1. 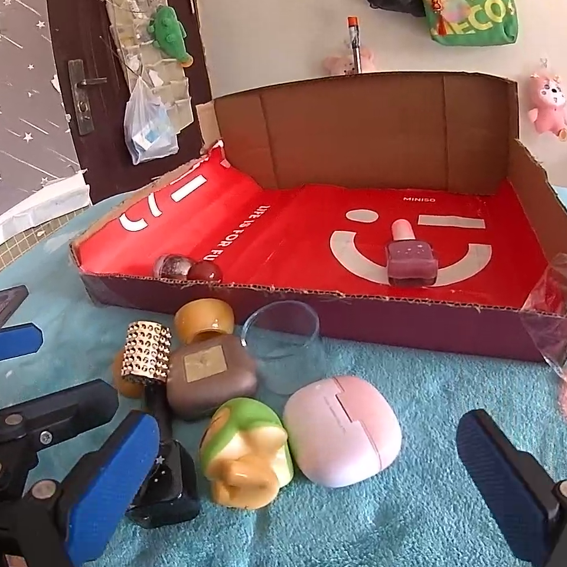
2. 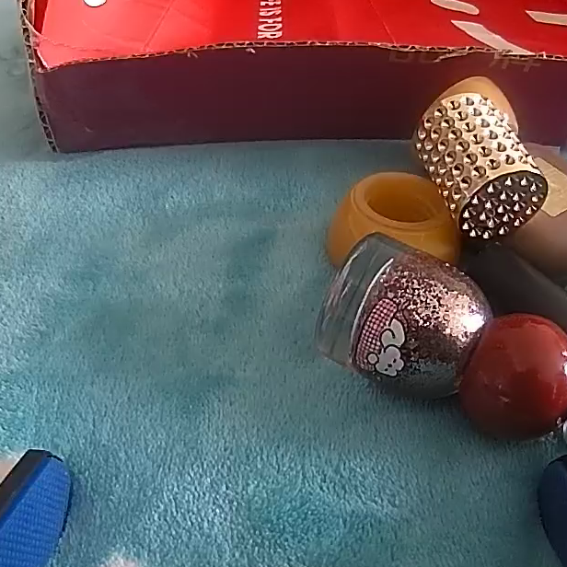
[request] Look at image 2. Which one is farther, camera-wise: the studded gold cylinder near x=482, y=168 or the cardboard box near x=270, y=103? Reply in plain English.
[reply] The cardboard box is deeper.
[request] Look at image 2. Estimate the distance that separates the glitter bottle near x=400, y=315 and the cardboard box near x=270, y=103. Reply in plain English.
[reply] Close to 10.3 centimetres.
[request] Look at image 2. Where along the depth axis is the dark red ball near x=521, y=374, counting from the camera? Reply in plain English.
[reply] I'd say 10.3 centimetres.
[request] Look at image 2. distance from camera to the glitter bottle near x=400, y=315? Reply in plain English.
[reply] I'd estimate 11.1 centimetres.
